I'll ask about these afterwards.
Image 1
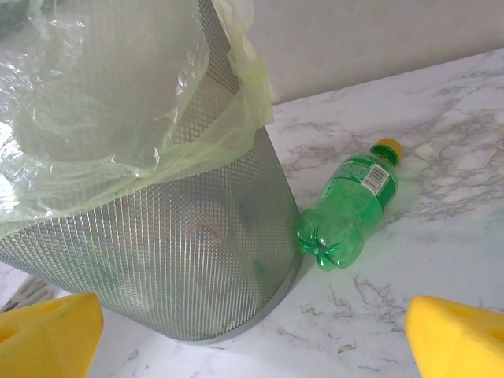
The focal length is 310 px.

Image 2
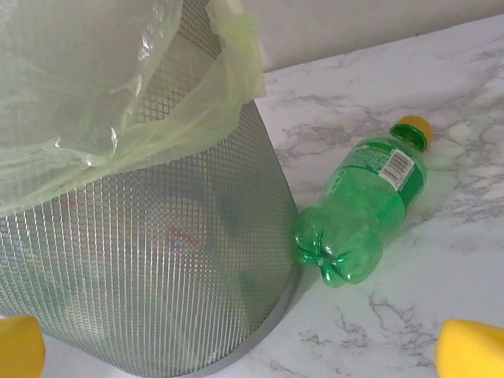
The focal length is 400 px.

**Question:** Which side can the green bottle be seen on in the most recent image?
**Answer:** right

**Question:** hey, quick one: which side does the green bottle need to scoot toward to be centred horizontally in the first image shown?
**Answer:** left

